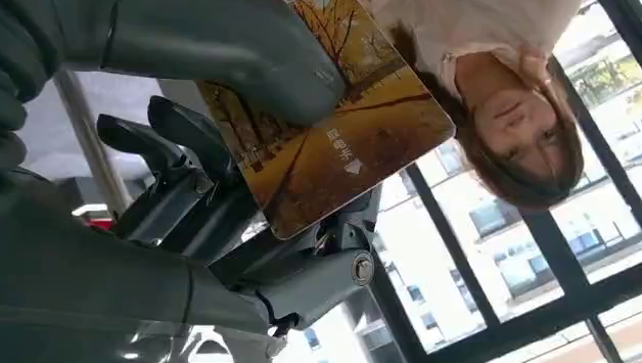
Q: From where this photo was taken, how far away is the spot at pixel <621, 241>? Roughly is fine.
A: Approximately 3.0 metres
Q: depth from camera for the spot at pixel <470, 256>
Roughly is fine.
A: Approximately 3.4 metres
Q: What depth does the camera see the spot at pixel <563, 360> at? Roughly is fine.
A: Approximately 3.2 metres
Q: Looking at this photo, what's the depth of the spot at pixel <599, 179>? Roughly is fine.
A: Approximately 3.1 metres
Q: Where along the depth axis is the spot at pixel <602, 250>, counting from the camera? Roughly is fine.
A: Approximately 3.1 metres
